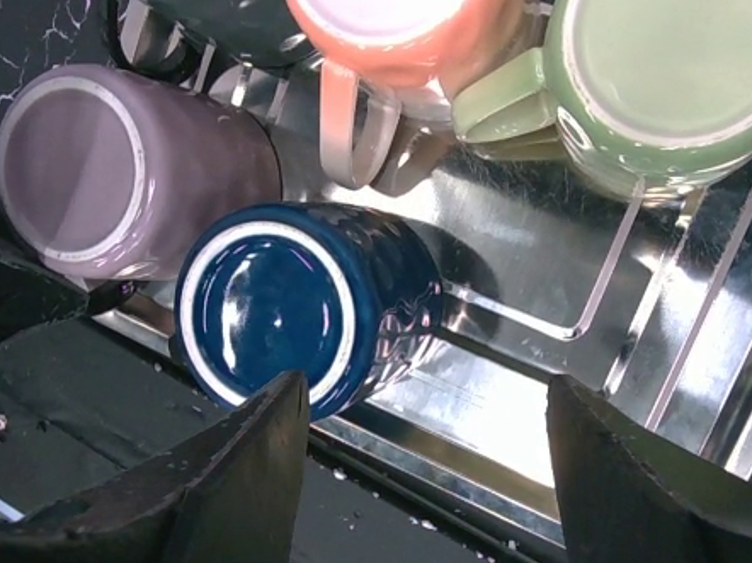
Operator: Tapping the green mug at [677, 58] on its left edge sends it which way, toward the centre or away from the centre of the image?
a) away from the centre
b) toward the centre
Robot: a) away from the centre
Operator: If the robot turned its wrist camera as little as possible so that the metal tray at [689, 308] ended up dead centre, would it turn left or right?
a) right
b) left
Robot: a) right
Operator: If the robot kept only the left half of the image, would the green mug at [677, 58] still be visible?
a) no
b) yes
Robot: a) no
